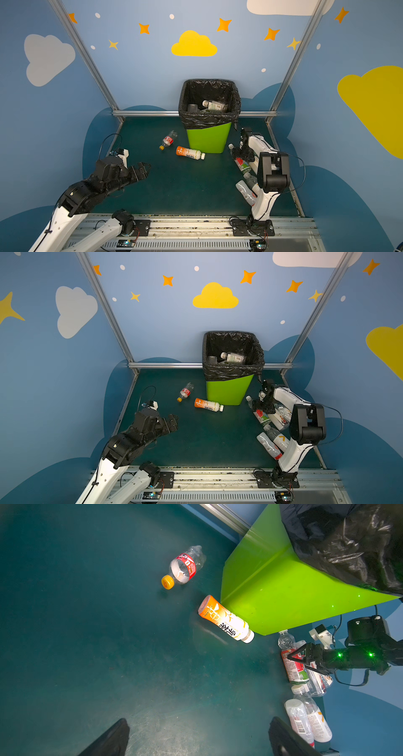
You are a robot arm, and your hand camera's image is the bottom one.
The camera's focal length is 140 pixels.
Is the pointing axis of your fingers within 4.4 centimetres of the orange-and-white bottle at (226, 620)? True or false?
false
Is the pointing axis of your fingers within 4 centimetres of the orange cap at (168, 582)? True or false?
false
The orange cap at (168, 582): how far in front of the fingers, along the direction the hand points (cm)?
30.5 centimetres from the fingertips.
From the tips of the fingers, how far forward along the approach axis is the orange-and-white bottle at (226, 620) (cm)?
It's 30.2 centimetres.
